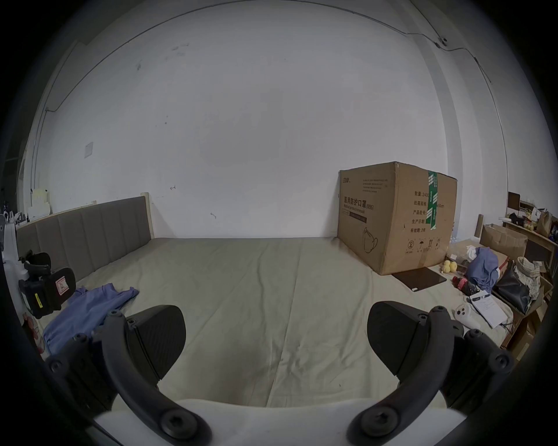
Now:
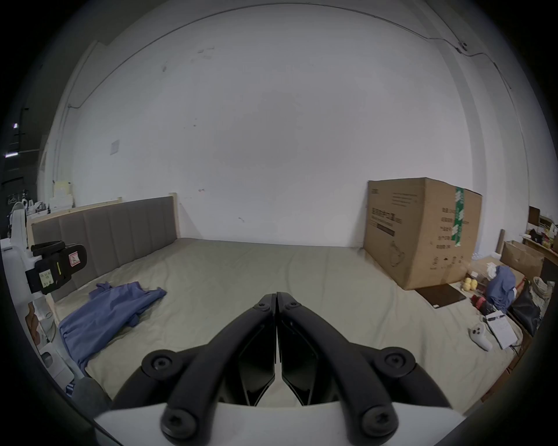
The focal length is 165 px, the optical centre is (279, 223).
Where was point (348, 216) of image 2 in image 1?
[320, 206]
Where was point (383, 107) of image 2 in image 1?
[354, 98]
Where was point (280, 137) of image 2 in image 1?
[249, 131]
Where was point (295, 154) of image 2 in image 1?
[264, 147]
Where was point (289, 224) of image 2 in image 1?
[260, 218]
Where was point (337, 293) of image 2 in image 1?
[310, 282]
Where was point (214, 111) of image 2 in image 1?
[184, 108]
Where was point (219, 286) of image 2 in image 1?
[190, 282]
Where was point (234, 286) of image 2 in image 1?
[205, 281]
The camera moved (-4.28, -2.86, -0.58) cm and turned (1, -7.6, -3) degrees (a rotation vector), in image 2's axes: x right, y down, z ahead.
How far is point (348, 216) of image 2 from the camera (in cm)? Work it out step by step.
Same point in image 1: (320, 206)
Lens distortion: small
With the camera's turn undone = (320, 206) rotated by (-1, 7.6, 3) degrees = (345, 211)
Parallax in y = 211 - 216 = -5 px, too small to triangulate
Depth by eye ≈ 112.5 cm
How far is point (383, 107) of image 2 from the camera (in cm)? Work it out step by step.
Same point in image 1: (354, 98)
Lens distortion: too large to triangulate
Depth by eye ≈ 90.5 cm
